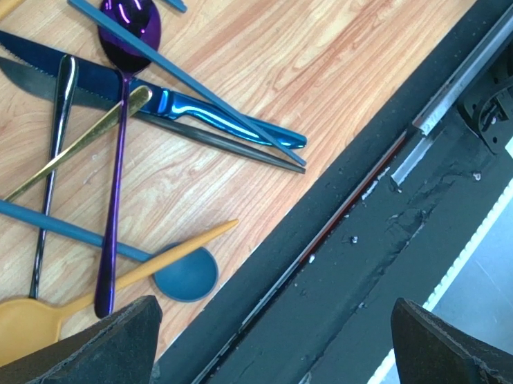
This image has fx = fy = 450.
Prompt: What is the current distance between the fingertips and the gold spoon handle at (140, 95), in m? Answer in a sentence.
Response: The distance from the fingertips to the gold spoon handle at (140, 95) is 0.204m.

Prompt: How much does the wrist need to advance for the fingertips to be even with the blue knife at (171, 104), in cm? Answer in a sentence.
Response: The forward distance from the fingertips along the tool axis to the blue knife at (171, 104) is 19.1cm.

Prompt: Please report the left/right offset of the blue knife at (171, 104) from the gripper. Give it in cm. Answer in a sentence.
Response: The arm's lateral step to align the jaws with the blue knife at (171, 104) is 7.3cm to the left.

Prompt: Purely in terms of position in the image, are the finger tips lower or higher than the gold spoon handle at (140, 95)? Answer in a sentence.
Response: In the image, the finger tips appear lower than the gold spoon handle at (140, 95).

